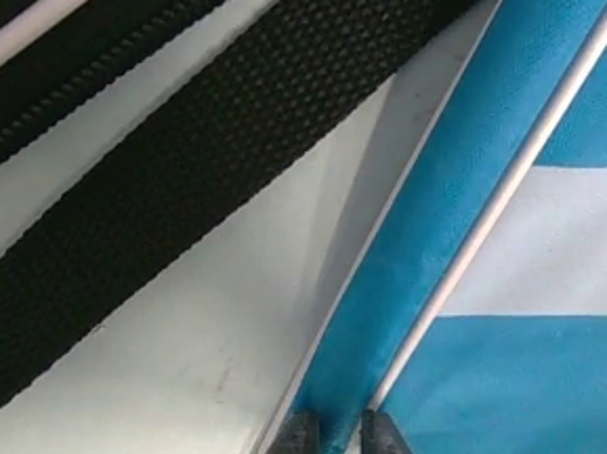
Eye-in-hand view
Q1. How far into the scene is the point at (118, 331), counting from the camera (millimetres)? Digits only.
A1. 138

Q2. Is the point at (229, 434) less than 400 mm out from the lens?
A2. yes

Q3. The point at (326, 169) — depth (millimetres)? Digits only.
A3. 135

